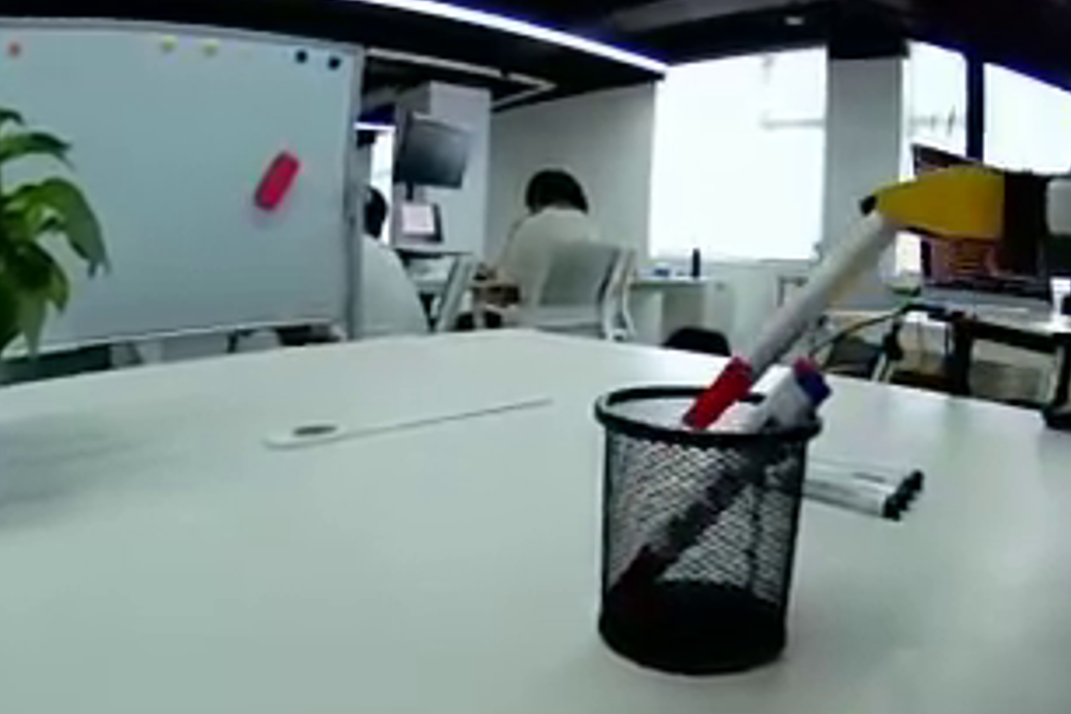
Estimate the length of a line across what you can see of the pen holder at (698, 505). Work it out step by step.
True size ≈ 7.4 cm
Edges: (603, 532), (796, 532)
Size in pixels = 796 − 603 = 193 px
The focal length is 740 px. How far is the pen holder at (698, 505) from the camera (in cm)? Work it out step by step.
Distance = focal length × true size ÷ size in pixels = 740 × 7.4 ÷ 193 = 28.4 cm
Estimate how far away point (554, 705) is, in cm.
25.7
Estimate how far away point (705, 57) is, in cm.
535.1
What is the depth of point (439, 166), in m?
3.612
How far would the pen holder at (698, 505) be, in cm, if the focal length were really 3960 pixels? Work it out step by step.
Distance = focal length × true size ÷ size in pixels = 3960 × 7.4 ÷ 193 = 151.8 cm
